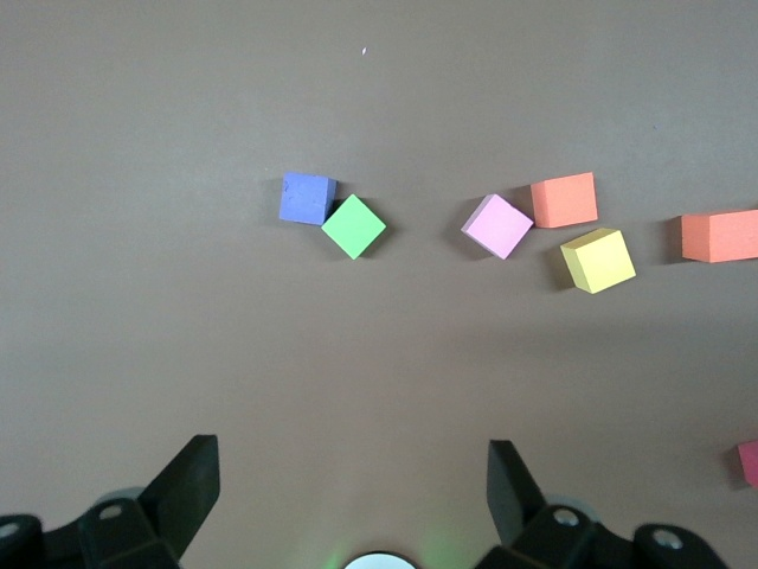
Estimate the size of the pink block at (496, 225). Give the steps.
Actual size ≈ 6.6 cm
Endpoints: (476, 210), (518, 241)
Size in the image = √((518 - 476)² + (241 - 210)²) = 52 px
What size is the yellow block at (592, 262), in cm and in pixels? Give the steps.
Actual size ≈ 7.1 cm
Endpoints: (571, 271), (625, 249)
Size in the image = √((625 - 571)² + (271 - 249)²) = 58 px
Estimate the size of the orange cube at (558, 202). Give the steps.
Actual size ≈ 7.2 cm
Endpoints: (535, 206), (594, 196)
Size in the image = √((594 - 535)² + (206 - 196)²) = 60 px
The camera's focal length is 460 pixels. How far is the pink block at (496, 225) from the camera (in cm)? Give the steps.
Depth = focal length · actual size / size in the image = 460 · 6.6 / 52 = 58.4 cm
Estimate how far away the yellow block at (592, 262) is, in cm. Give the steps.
Depth = focal length · actual size / size in the image = 460 · 7.1 / 58 = 56.3 cm
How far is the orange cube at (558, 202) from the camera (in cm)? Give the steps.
Depth = focal length · actual size / size in the image = 460 · 7.2 / 60 = 55.2 cm
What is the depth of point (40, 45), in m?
0.635
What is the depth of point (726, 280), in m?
0.637
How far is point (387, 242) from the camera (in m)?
0.653
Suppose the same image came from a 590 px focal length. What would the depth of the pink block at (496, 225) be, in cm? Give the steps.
Depth = focal length · actual size / size in the image = 590 · 6.6 / 52 = 74.9 cm
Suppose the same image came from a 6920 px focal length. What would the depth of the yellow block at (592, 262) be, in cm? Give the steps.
Depth = focal length · actual size / size in the image = 6920 · 7.1 / 58 = 847.1 cm
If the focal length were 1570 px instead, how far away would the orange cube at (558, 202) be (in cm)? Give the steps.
Depth = focal length · actual size / size in the image = 1570 · 7.2 / 60 = 188.4 cm
